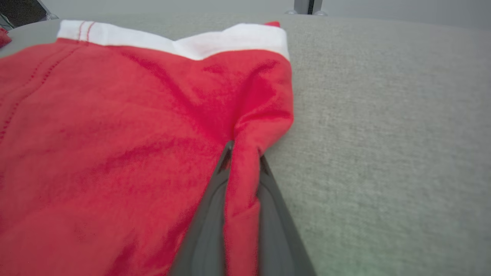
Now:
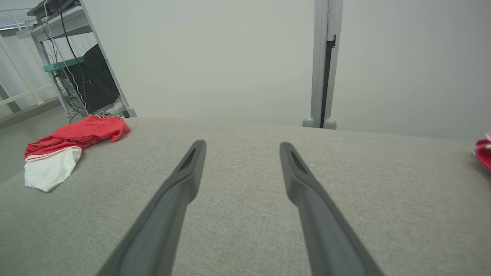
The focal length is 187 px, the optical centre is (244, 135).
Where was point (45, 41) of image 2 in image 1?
out of view
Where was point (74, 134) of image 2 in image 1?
out of view
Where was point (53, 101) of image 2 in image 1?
out of view
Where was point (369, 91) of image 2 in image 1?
out of view
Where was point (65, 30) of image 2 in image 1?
out of view
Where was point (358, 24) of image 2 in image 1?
out of view
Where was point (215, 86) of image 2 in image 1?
out of view
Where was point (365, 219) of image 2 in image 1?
[376, 188]
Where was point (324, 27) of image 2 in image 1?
out of view
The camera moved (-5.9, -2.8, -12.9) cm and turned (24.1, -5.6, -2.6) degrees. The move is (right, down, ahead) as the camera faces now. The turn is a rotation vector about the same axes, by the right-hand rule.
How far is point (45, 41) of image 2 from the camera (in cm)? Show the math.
Same point in image 1: out of view, so can't triangulate
Depth ≈ 147.9 cm
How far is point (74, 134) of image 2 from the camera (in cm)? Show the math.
Same point in image 1: out of view, so can't triangulate
Depth ≈ 40.0 cm
